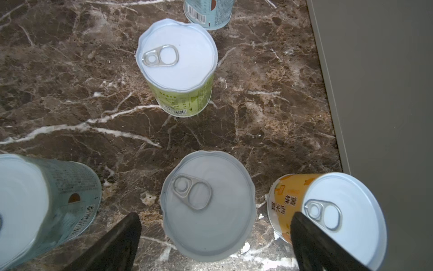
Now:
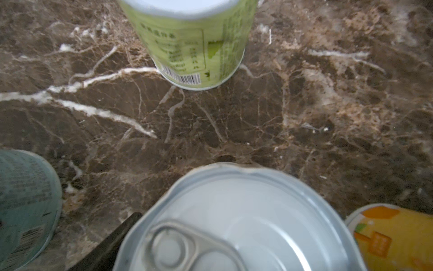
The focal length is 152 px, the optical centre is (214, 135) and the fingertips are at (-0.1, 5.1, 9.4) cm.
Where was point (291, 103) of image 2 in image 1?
[240, 122]
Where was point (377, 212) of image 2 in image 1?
[285, 177]
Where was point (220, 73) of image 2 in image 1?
[198, 108]
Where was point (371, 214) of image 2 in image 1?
[282, 179]
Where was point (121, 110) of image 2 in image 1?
[137, 132]
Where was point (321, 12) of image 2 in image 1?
[253, 69]
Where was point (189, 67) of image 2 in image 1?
[181, 107]
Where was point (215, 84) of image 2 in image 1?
[195, 113]
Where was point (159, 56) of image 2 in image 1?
[165, 102]
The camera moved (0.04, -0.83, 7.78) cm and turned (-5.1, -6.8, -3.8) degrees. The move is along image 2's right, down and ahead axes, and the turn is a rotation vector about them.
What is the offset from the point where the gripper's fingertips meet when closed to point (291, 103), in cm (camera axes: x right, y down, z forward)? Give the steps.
Same point in image 1: (240, 122)
Lens distortion: small
With the camera's turn undone = (240, 122) rotated by (5.1, 6.8, 3.8) degrees = (261, 110)
Shift in x = 261 − 291 = -30 px
Pixels from centre = 261 − 214 = 47 px
Depth = (focal length × move right − pixels from centre × move ahead) ÷ shift = (152 × 0.04 − 47 × 7.78) ÷ (-30) = (6.08 − 365.66) ÷ (-30) = -359.58 ÷ (-30) = 12.0 cm
Right of the camera = (x − centre x) × depth ÷ focal length = (291 − 214) × 12.0 ÷ 152 = 6.1 cm
Down from the camera = (y − centre y) × depth ÷ focal length = (103 − 135) × 12.0 ÷ 152 = -2.5 cm
Offset = (right, down, depth) − fingertips = (6.1, -2.5, 12.0) − (-0.1, 5.1, 9.4) = (6.2, -7.6, 2.6) cm
Between the fingers? no
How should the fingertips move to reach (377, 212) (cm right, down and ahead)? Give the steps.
Same point in image 1: (285, 177)
Lens distortion: small
With the camera's turn undone = (285, 177) rotated by (5.1, 6.8, 3.8) degrees = (304, 170)
Shift in x = 304 − 377 = -73 px
Pixels from centre = 304 − 214 = 90 px
Depth = (focal length × move right − pixels from centre × move ahead) ÷ shift = (152 × 0.04 − 90 × 7.78) ÷ (-73) = (6.08 − 700.2) ÷ (-73) = -694.12 ÷ (-73) = 9.5 cm
Right of the camera ≈ 10.2 cm
Down from the camera ≈ 4.5 cm
Offset = (right, down, depth) − fingertips = (10.2, 4.5, 9.5) − (-0.1, 5.1, 9.4) = (10.3, -0.6, 0.1) cm
Between the fingers? no
